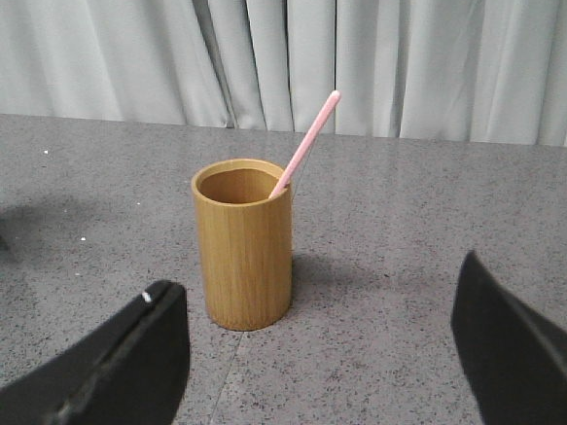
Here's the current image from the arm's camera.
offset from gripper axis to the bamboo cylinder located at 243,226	left 54 mm, down 92 mm
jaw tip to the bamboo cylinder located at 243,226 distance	258 mm
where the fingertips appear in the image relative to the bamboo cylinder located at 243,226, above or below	below
